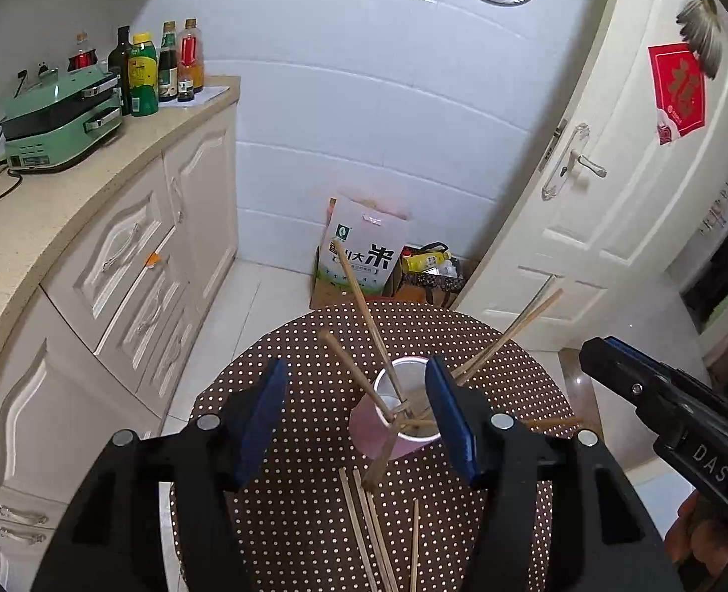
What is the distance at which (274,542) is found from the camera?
220 mm

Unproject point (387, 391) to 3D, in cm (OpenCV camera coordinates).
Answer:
(2.0, 8.2, 25.5)

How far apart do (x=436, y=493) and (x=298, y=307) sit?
104.6cm

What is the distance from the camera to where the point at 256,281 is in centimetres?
128.2

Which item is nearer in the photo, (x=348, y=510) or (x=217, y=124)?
(x=348, y=510)

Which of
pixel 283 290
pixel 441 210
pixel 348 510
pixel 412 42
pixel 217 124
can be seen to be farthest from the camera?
pixel 283 290

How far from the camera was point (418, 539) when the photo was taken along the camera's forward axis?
249 millimetres

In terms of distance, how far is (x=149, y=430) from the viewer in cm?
67.4

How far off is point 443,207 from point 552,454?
106.5 centimetres

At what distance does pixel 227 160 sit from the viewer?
2.889ft

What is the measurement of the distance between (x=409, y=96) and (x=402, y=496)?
0.932 meters

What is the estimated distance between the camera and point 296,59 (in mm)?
678

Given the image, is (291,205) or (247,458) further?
(291,205)

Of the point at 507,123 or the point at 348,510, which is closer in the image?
the point at 348,510

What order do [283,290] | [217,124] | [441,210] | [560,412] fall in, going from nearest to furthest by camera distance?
[560,412] → [217,124] → [441,210] → [283,290]

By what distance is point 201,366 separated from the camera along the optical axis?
3.194ft

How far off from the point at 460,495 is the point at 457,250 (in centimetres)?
101.4

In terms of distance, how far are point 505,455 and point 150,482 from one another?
0.093 meters

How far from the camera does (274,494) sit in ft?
0.832

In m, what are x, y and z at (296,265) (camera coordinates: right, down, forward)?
(-0.294, -0.135, 1.322)

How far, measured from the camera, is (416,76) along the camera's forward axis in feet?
2.303

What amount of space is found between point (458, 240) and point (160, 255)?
1016 mm

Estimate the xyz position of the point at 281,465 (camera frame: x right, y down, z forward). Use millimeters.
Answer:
(-84, 176, 276)
